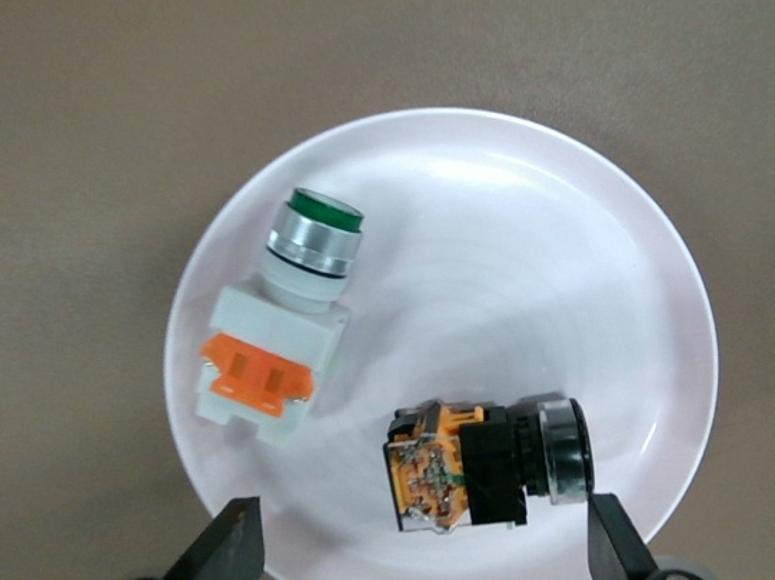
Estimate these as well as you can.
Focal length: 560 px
Input: Which way and how far, horizontally and vertically, to line the fingers up with the white plate seen at column 519, row 272?
Output: right 32 millimetres, then up 67 millimetres
Input: Would the gripper still be short of the white plate seen at column 519, row 272 after advancing 90 millimetres in the direction it points?
Output: no
